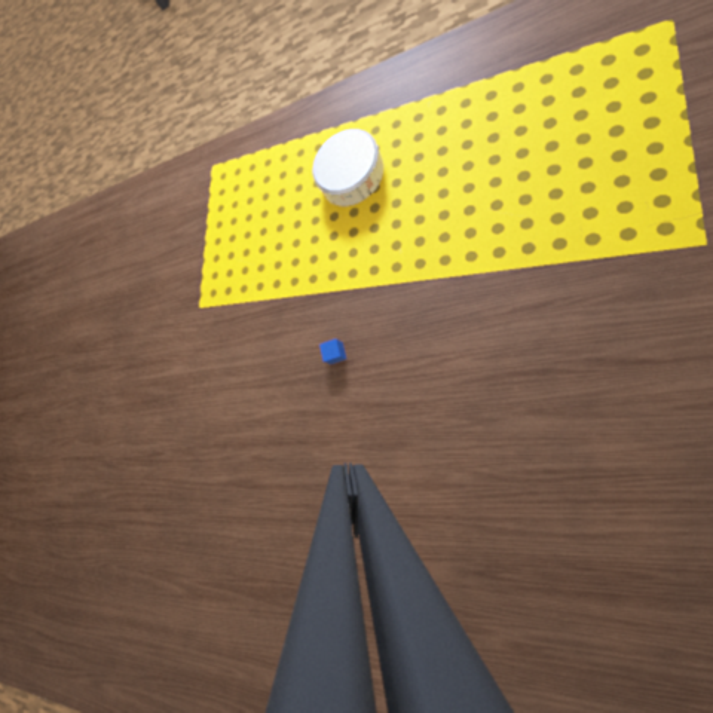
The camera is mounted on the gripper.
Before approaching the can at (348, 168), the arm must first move 2.3 cm right and 22.1 cm up.
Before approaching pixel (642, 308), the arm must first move 27.8 cm right and 6.1 cm up.
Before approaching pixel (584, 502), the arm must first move 22.2 cm right and 10.7 cm down.
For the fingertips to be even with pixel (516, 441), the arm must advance 20.2 cm.
